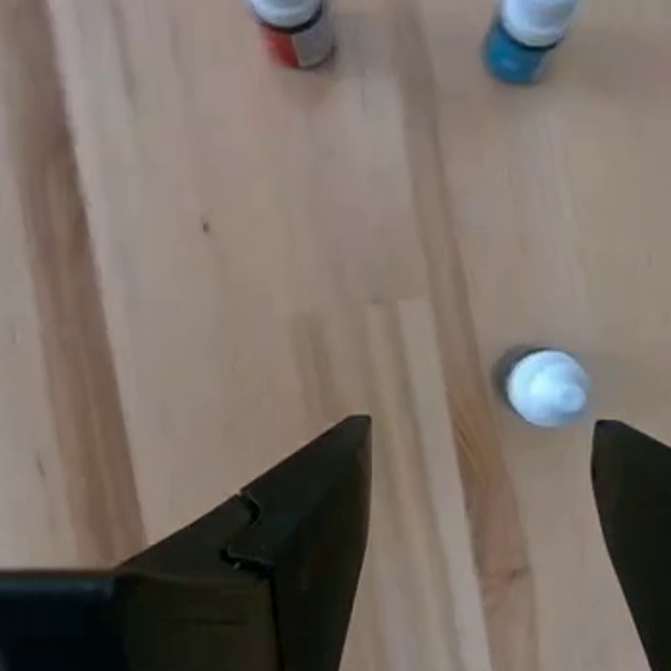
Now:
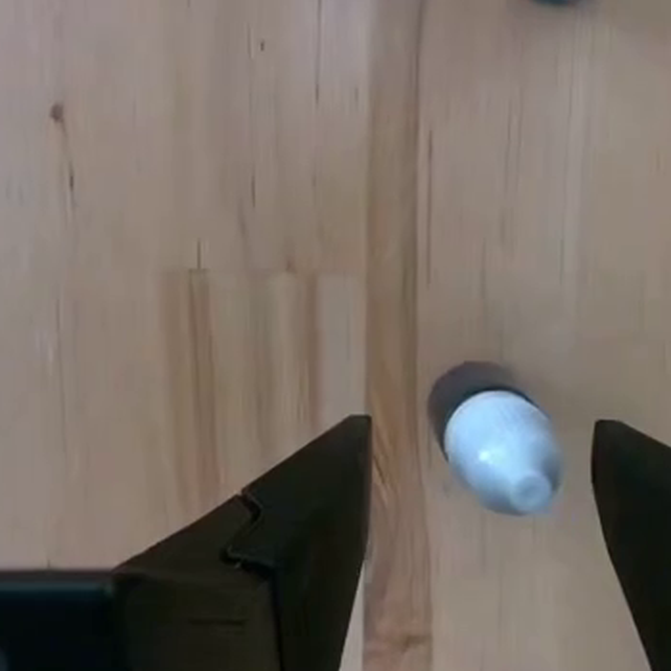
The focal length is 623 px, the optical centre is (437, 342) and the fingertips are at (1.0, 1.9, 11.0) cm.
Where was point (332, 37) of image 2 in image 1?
[377, 138]
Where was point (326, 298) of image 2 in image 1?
[405, 318]
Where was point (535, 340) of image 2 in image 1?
[564, 321]
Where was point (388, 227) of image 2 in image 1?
[439, 260]
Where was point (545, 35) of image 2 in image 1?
[523, 107]
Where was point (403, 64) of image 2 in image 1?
[428, 146]
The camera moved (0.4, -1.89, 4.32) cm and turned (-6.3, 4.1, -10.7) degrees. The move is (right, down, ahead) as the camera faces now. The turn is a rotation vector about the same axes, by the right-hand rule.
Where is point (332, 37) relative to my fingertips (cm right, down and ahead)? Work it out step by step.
Match in image 1: (377, 138)
Lens distortion: small
Corrected for the turn = (377, 138) rotated by (6.3, -4.1, 10.7) degrees = (376, 45)
Disparity in x = 376 - 332 = 44 px
Pixels from centre = 376 - 437 = -61 px
Depth = (focal length × move right - pixels from centre × move ahead) / disparity = (623 × 0.4 - (-61) × 4.32) / 44 = (249.2 - (-263.52)) / 44 = 512.72 / 44 = 11.7 cm
Right of the camera = (x - centre x) × depth / focal length = (332 - 437) × 11.7 / 623 = -2.0 cm
Down from the camera = (y - centre y) × depth / focal length = (37 - 342) × 11.7 / 623 = -5.7 cm
Offset = (right, down, depth) - fingertips = (-2.0, -5.7, 11.7) - (1.0, 1.9, 11.0) = (-3.0, -7.6, 0.7) cm
Would the fingertips close on that exact spot? no
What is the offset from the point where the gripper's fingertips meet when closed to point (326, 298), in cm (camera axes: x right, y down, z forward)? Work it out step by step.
Match in image 1: (405, 318)
Lens distortion: small
Corrected for the turn = (405, 318) rotated by (6.3, -4.1, 10.7) degrees = (371, 239)
Disparity in y = 239 - 298 = -59 px
Pixels from centre = 239 - 342 = -103 px
Depth = (focal length × move down - pixels from centre × move ahead) / disparity = (623 × (-1.89) - (-103) × 4.32) / (-59) = (-1177.47 - (-444.96)) / (-59) = -732.51 / (-59) = 12.4 cm
Right of the camera = (x - centre x) × depth / focal length = (326 - 437) × 12.4 / 623 = -2.2 cm
Down from the camera = (y - centre y) × depth / focal length = (298 - 342) × 12.4 / 623 = -0.9 cm
Offset = (right, down, depth) - fingertips = (-2.2, -0.9, 12.4) - (1.0, 1.9, 11.0) = (-3.2, -2.8, 1.4) cm
Would the fingertips close on that exact spot? no
